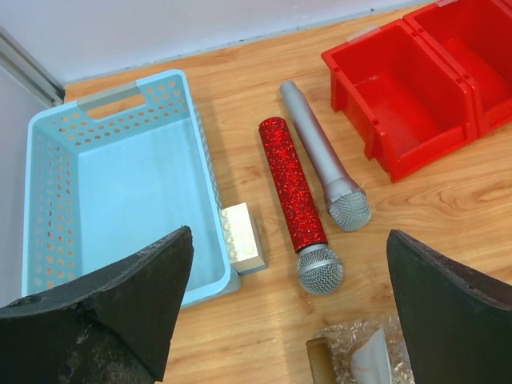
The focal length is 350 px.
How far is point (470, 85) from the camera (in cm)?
38.0
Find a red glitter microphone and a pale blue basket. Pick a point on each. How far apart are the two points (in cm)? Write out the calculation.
Red glitter microphone: pixel (290, 187), depth ≈ 40.9 cm
Pale blue basket: pixel (106, 183), depth ≈ 48.2 cm
Gap in the image plane ≈ 25.8 cm
Depth gap = 48.2 − 40.9 = 7.3 cm
Distance = √(gap in the image plane² + depth gap²) = √(25.8² + 7.3²) = 26.8 cm
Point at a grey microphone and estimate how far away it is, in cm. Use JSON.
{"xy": [315, 151], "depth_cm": 43.1}
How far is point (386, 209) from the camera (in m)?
0.424
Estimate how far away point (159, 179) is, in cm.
47.5
